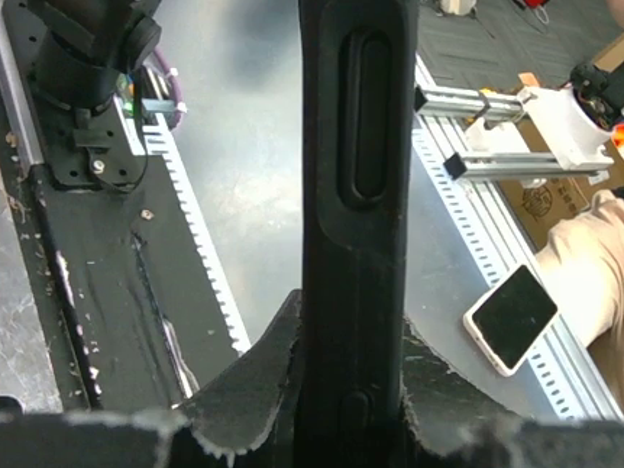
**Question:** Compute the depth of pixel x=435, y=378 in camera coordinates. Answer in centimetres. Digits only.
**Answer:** 9.0

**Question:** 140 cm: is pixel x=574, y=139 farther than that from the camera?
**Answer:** No.

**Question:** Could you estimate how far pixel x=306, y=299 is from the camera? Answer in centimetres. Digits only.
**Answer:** 7.0

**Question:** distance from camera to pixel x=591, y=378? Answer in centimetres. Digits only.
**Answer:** 74.5

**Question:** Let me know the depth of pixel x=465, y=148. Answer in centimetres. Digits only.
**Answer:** 87.2

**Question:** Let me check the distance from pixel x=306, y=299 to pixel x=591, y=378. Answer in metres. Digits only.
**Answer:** 0.775

